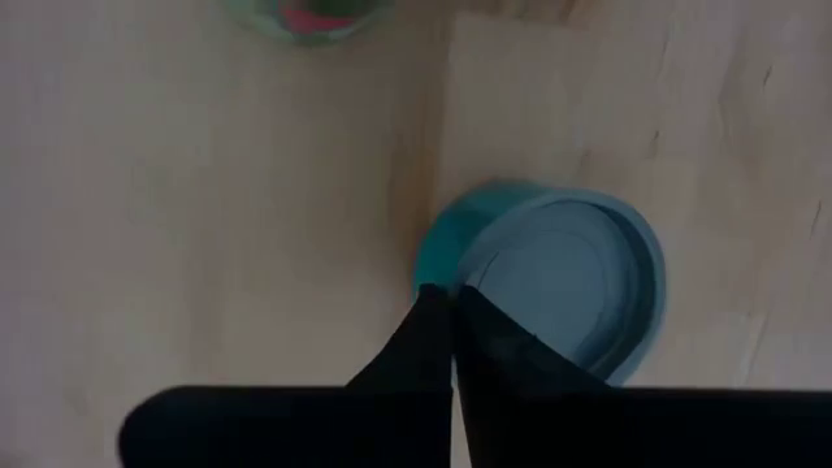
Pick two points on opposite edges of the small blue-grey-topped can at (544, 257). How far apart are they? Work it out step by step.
Actual size ≈ 7.7 cm
Endpoints: (446, 209), (661, 314)
Size in the image = sqrt((661 - 446)^2 + (314 - 209)^2) = 239 px
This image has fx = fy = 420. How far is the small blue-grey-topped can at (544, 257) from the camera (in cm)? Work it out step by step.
Distance from the camera = focal length * actual size / size in the image = 420 * 7.7 / 239 = 13.5 cm
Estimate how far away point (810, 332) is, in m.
0.172
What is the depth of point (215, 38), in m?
0.114
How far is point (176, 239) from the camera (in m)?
0.126
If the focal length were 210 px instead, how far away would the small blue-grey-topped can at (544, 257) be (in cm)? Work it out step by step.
Distance from the camera = focal length * actual size / size in the image = 210 * 7.7 / 239 = 6.8 cm
